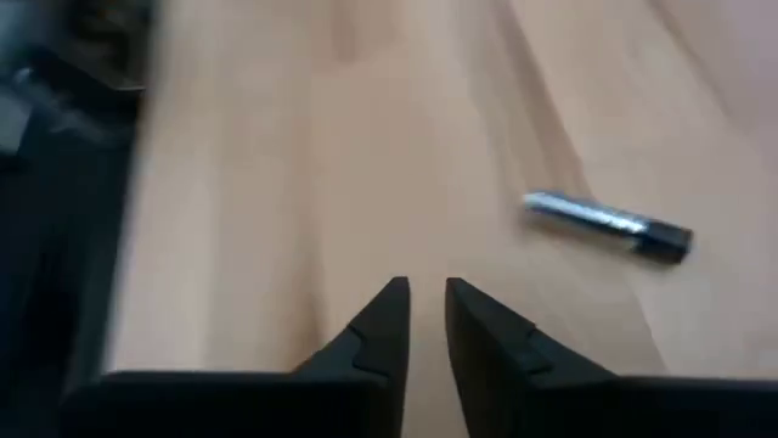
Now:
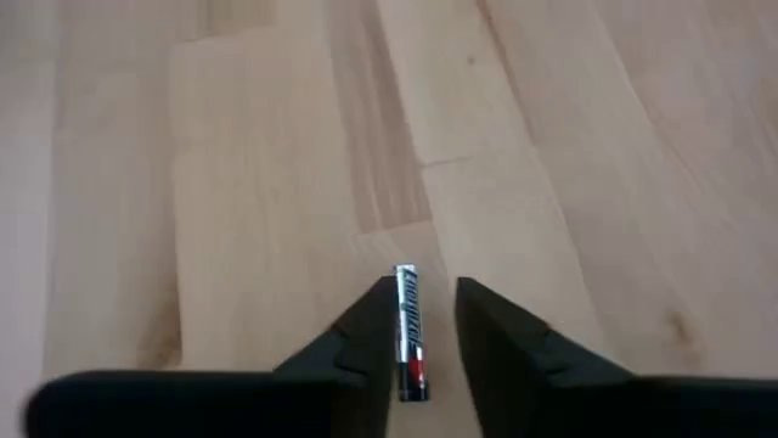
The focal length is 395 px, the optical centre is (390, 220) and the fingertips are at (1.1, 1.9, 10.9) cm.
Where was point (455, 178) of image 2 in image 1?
[625, 173]
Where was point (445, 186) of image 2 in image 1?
[616, 187]
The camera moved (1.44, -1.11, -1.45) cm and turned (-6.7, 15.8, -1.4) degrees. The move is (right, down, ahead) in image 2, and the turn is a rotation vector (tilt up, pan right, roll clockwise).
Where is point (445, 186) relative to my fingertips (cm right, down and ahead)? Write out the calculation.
Match in image 1: (616, 187)
Lens distortion: small
Corrected for the turn = (616, 187) rotated by (6.7, -15.8, 1.4) degrees = (492, 149)
Parallax in x = 492 - 445 = 47 px
Pixels from centre = 492 - 390 = 102 px
Depth = (focal length × move right - pixels from centre × move ahead) / parallax = (395 × 1.44 - 102 × (-1.45)) / 47 = (568.8 - (-147.9)) / 47 = 716.7 / 47 = 15.2 cm
Right of the camera = (x - centre x) × depth / focal length = (445 - 390) × 15.2 / 395 = 2.1 cm
Down from the camera = (y - centre y) × depth / focal length = (186 - 220) × 15.2 / 395 = -1.3 cm
From the fingertips = (right, down, depth) - fingertips = (2.1, -1.3, 15.2) - (1.1, 1.9, 10.9) = (1.0, -3.2, 4.3) cm
Would closing now pinch that exact spot? no
